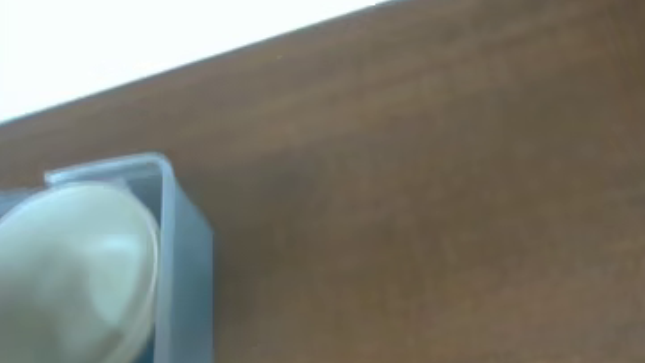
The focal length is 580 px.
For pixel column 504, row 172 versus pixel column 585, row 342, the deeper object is pixel column 504, row 172.
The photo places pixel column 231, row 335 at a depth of 46.6 cm.
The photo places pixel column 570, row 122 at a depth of 47.6 cm.
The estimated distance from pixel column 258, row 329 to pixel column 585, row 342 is 24.6 cm.
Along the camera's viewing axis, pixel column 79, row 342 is 47.5 cm out.
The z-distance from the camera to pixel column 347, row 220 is 49.0 cm.
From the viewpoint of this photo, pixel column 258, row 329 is 46.1 cm away.
